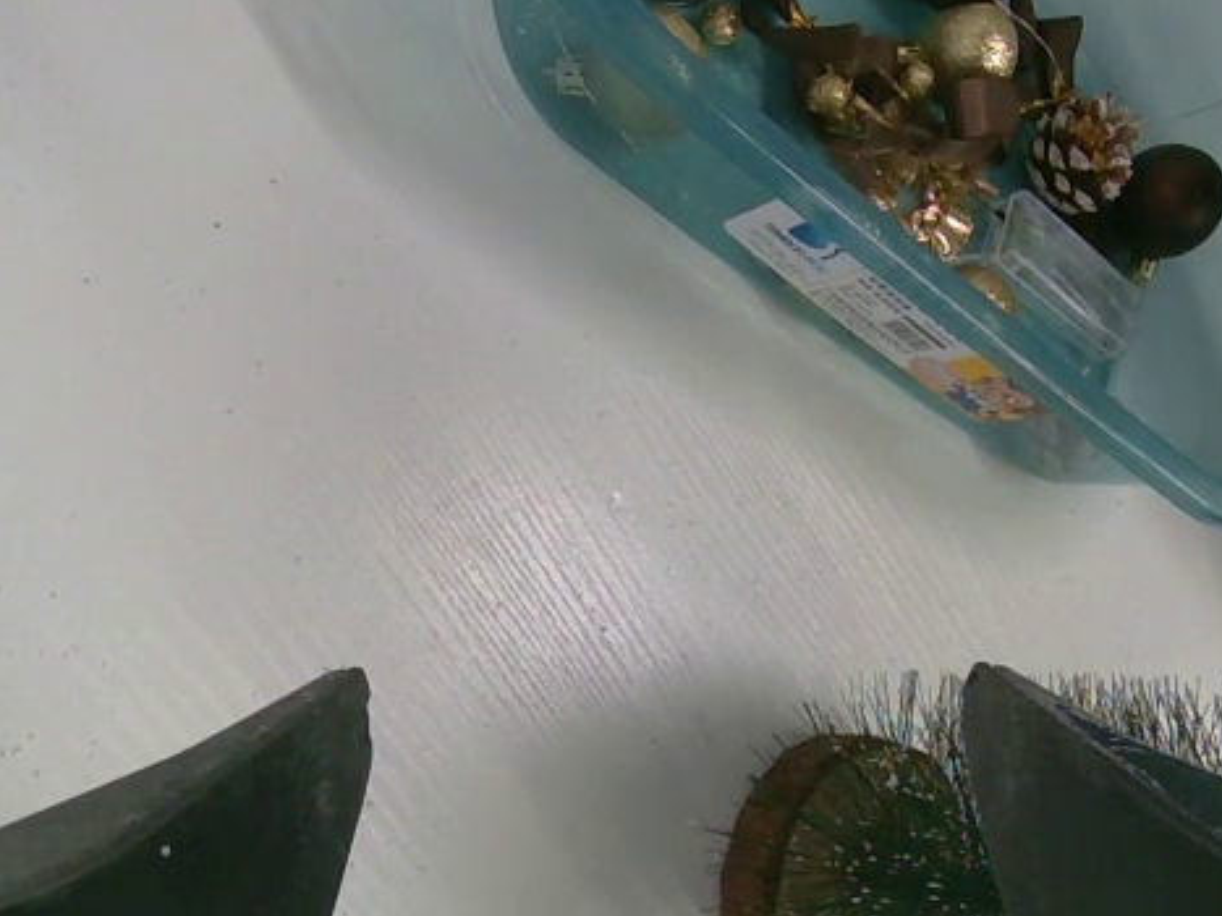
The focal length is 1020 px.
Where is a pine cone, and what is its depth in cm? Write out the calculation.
Location: (1082, 142)
Edge pixels: (1046, 116), (1122, 192)
Apparent span = √((1122 - 1046)² + (192 - 116)²) = 107 px
Actual span ≈ 4.3 cm
Distance = focal length × actual span / apparent span = 1020 × 4.3 / 107 = 41.0 cm
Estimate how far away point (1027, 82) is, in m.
0.426
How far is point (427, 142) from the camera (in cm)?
29.5
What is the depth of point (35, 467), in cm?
23.6
